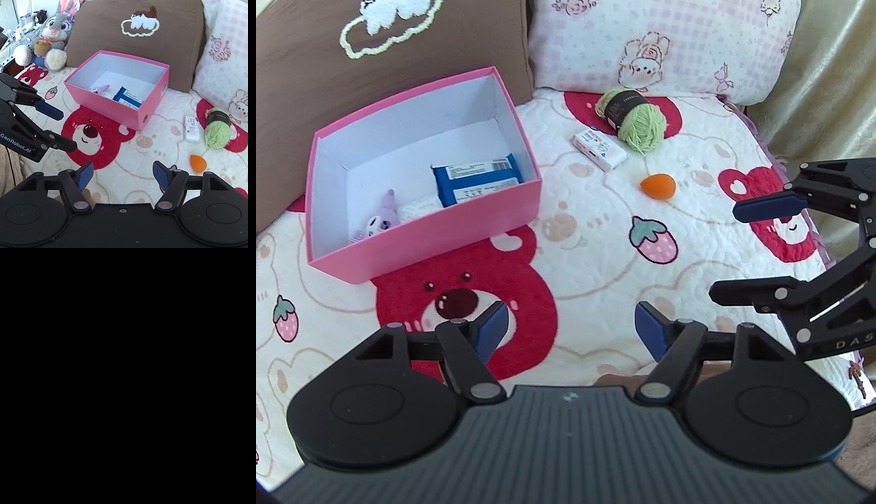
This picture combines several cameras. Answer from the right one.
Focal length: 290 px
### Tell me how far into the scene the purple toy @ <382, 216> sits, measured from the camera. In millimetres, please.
323 millimetres

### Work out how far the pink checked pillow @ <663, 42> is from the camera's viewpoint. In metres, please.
0.413 metres

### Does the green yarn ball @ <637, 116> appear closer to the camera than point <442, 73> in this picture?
nope

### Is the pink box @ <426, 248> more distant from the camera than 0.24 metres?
yep

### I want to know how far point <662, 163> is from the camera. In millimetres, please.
450 millimetres

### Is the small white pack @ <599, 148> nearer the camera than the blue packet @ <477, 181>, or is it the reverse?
the blue packet

